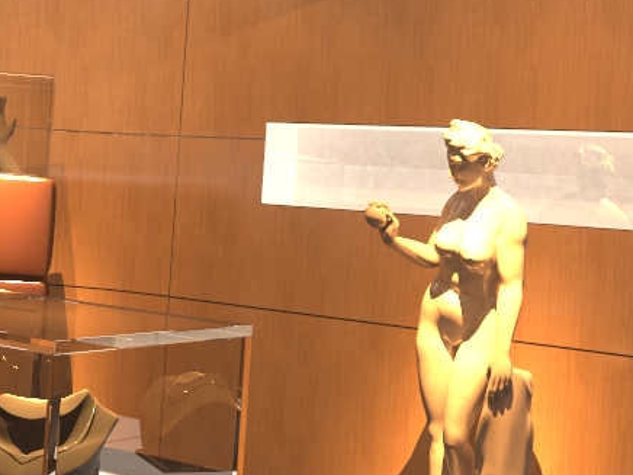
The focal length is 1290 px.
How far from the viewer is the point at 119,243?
6799 millimetres

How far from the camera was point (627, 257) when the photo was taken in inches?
212

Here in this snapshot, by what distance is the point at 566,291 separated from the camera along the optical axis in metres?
5.53

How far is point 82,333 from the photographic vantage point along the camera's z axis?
2356 millimetres

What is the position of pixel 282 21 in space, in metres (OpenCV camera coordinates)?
(-0.17, -1.07, 6.31)

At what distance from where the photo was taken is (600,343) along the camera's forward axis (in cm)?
546

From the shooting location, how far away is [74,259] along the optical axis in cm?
686

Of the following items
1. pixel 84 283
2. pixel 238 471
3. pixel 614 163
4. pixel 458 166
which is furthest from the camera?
pixel 84 283

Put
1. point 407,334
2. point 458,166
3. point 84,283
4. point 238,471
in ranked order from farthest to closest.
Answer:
point 84,283
point 407,334
point 458,166
point 238,471

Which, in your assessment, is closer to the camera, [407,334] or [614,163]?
[614,163]

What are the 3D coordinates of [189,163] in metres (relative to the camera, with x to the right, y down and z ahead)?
(-0.66, -0.38, 6.60)

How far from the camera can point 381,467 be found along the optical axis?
6.00 metres

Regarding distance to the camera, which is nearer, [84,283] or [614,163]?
[614,163]

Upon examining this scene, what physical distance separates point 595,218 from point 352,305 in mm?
1241

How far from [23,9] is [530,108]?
2861 millimetres

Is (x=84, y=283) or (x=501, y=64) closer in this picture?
(x=501, y=64)

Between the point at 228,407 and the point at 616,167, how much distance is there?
3166 mm

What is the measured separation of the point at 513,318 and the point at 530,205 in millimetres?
841

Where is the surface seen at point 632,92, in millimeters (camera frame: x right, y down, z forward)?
(1302, -602, 5386)

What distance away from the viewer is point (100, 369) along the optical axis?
2.32 m

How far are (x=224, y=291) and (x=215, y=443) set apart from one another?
12.6ft

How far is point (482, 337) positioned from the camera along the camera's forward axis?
16.7ft

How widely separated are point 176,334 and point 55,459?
38 cm
